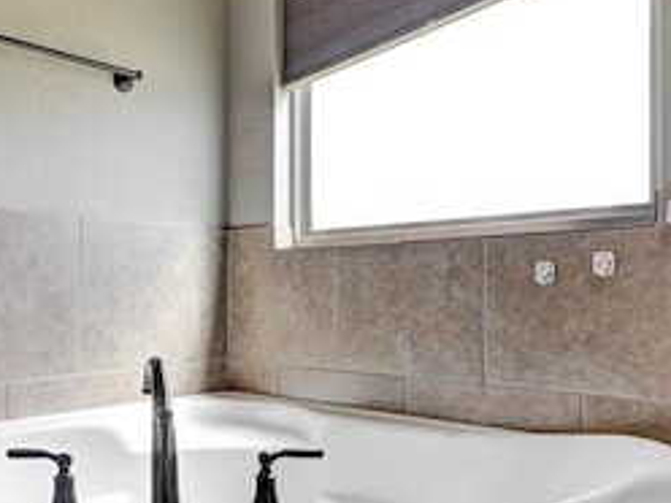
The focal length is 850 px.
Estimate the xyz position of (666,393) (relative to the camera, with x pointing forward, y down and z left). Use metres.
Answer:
(1.79, 0.29, -0.64)

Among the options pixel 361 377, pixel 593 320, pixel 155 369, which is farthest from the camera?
pixel 361 377

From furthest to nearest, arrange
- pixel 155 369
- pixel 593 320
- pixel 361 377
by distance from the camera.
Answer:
pixel 361 377 > pixel 593 320 > pixel 155 369

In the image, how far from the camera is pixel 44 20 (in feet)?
7.08

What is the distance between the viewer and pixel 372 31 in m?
2.37

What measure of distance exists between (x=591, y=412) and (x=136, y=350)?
1.18 metres

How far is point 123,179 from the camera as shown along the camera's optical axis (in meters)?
2.34

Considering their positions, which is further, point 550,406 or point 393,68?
point 393,68

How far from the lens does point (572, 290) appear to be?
1.93 metres

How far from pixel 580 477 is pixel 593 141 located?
77 centimetres

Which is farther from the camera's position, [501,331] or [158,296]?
[158,296]

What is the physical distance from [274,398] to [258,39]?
1091 mm

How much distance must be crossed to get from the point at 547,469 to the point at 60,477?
3.22 ft

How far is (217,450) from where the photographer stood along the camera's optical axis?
80.0 inches

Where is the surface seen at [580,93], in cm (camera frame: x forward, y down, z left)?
(206, -35, -53)

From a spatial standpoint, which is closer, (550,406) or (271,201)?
(550,406)

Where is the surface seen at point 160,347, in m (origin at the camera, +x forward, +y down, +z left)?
(2.39, 0.28, 0.51)

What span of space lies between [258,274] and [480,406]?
0.81 meters

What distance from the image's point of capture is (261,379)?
2505 millimetres

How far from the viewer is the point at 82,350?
7.15 feet

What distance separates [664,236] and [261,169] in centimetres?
118

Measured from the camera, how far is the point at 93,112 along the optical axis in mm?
2270

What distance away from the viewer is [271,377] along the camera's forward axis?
2476 mm
